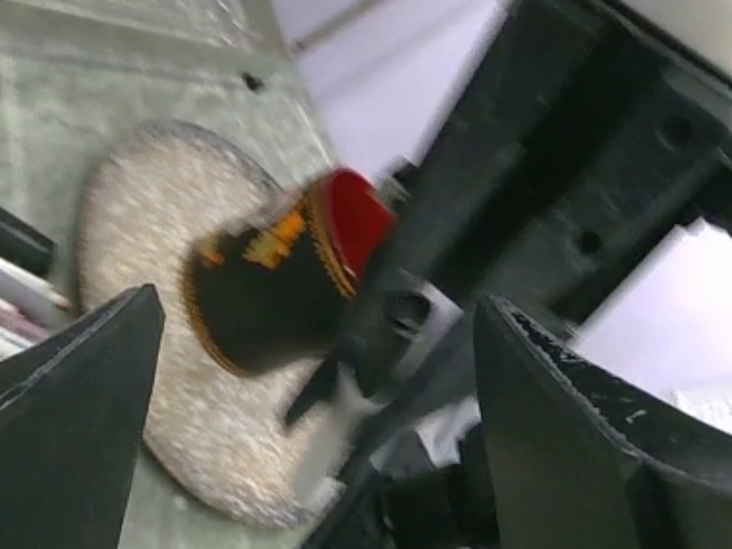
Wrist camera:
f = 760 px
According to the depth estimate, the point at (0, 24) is 41.7 cm from the camera.
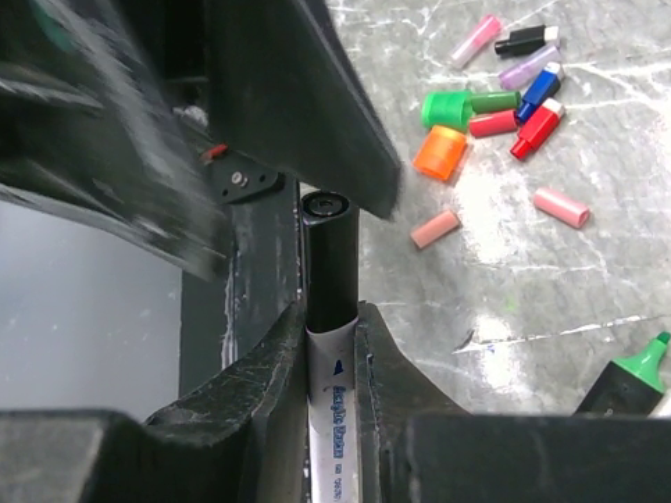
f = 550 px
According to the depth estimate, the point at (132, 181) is 10.5 cm from the camera.
